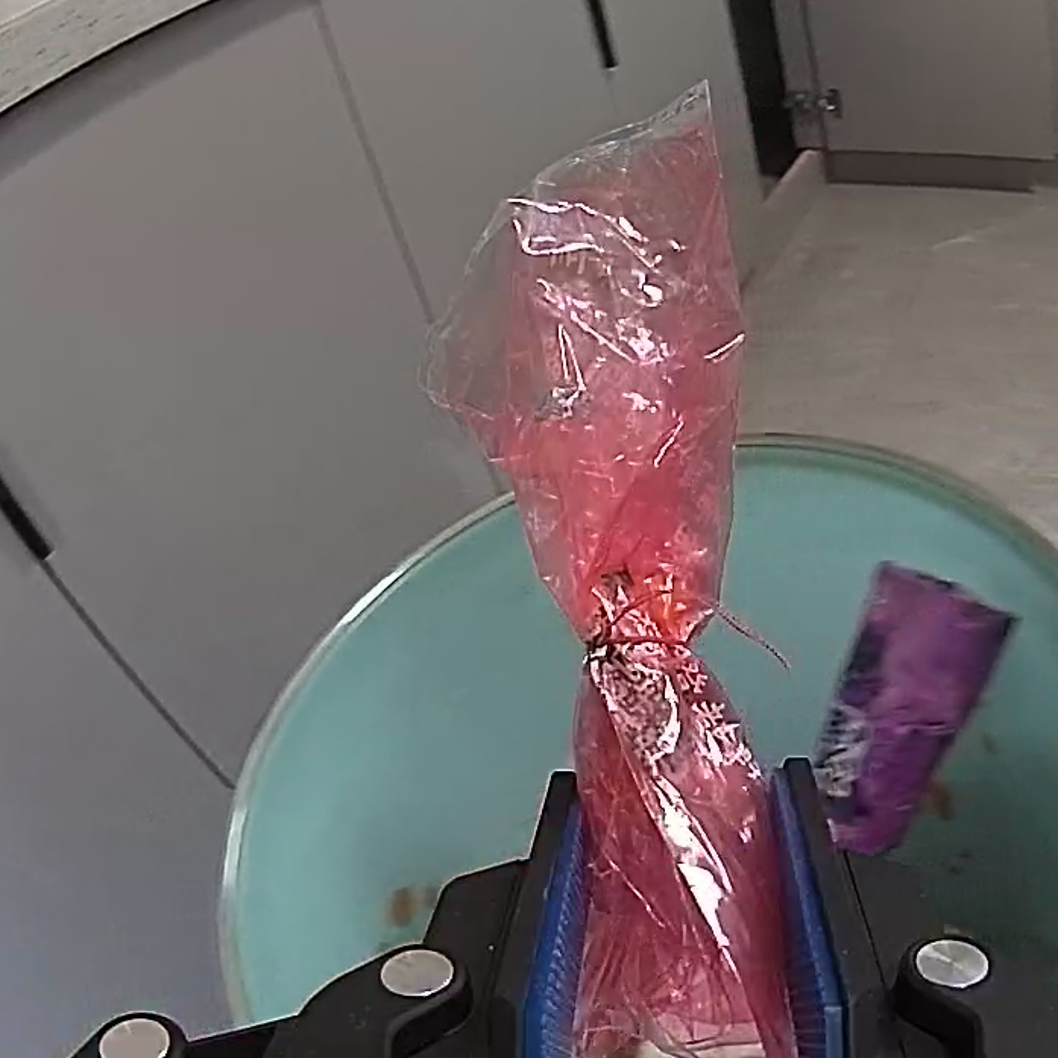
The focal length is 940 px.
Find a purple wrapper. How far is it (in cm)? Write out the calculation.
Position in the image: (928, 642)
Endpoints: (836, 688), (951, 741)
Apparent span = sqrt((951 - 836)^2 + (741 - 688)^2) = 127 px
Real span: about 3.6 cm
Depth = focal length * real span / apparent span = 940 * 3.6 / 127 = 26.6 cm
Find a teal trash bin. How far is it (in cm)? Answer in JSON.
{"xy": [406, 759], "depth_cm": 27.8}
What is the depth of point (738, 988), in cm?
10.6
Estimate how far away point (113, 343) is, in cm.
50.3
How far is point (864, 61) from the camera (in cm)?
159.6
